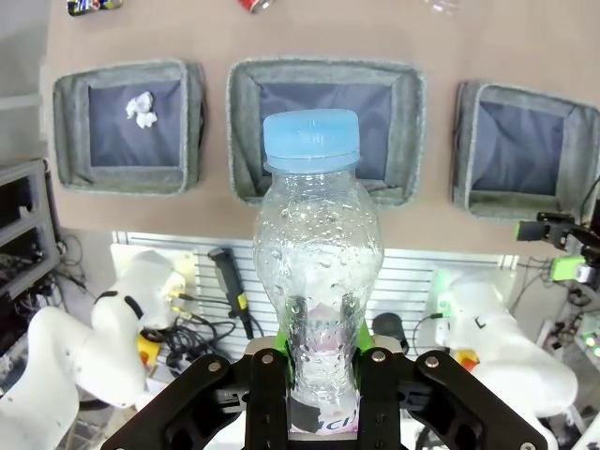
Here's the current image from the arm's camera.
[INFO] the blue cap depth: 9.5 cm.
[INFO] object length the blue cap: 2.9 cm.
